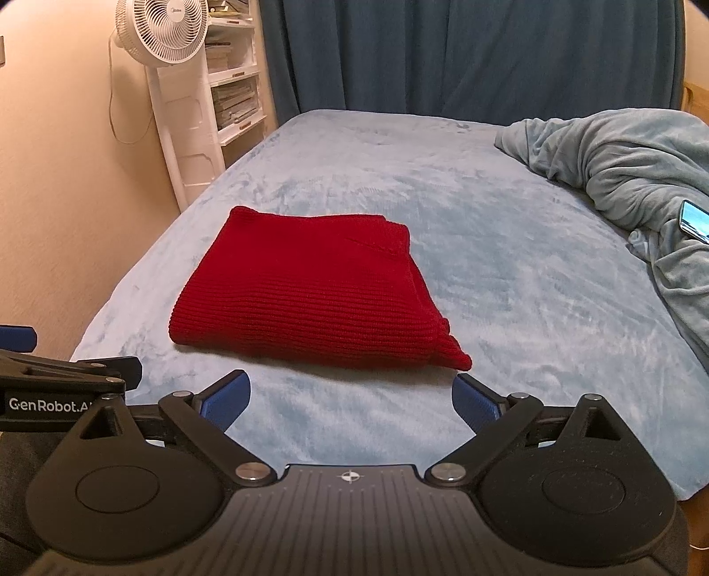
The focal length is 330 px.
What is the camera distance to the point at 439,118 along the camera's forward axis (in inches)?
49.25

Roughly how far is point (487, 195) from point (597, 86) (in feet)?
3.639

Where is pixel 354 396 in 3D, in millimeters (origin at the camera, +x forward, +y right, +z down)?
(339, 3, 101)

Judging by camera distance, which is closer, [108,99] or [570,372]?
[570,372]

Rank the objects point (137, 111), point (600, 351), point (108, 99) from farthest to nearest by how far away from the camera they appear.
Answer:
point (137, 111)
point (108, 99)
point (600, 351)

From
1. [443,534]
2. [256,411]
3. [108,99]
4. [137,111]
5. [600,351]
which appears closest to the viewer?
[443,534]

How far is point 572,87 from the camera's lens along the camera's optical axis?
1000mm

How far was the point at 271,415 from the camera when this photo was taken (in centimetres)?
31.8

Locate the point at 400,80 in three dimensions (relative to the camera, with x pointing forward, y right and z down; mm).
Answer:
(1202, 213, -950)

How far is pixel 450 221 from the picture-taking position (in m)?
0.608

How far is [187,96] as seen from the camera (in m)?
0.894

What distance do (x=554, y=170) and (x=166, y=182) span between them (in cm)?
138.0

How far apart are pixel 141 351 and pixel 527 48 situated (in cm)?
162.7

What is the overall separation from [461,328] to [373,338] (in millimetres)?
146

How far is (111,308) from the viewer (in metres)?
0.438

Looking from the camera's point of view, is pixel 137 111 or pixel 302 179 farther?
pixel 137 111

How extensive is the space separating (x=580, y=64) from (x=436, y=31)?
2.185 feet

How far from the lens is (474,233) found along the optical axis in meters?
0.579

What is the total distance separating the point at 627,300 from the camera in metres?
0.435

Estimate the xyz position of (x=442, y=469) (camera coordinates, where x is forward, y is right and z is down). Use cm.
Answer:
(5.8, 1.8, 3.4)

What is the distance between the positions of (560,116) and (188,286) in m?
1.581

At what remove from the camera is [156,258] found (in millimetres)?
538

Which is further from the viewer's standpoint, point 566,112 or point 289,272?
point 566,112
